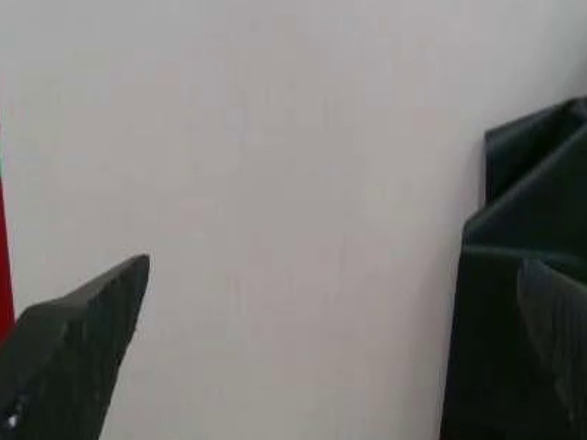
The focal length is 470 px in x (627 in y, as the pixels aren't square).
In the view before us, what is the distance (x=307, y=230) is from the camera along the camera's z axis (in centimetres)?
44.9

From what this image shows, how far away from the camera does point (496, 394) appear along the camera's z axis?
41.3cm

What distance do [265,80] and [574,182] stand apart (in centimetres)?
27.4

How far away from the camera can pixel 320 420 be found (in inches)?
18.47

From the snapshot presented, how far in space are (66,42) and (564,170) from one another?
448 mm

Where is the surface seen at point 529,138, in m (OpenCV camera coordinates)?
(0.207, -0.053, 0.414)

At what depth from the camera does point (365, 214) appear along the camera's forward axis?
0.444 metres

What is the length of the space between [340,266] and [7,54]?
0.345 m

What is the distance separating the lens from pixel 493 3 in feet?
1.373

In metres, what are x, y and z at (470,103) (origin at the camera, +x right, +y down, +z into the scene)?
(0.160, -0.077, 0.429)

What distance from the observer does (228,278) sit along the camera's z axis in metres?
0.458

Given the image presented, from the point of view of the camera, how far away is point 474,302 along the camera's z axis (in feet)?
1.359

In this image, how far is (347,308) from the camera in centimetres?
45.4

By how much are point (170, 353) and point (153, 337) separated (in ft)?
0.069

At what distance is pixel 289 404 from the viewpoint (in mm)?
468

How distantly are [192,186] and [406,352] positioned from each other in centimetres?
24.0

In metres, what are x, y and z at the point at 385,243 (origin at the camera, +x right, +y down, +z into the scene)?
(0.089, 0.017, 0.446)

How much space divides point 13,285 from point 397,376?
1.284 feet
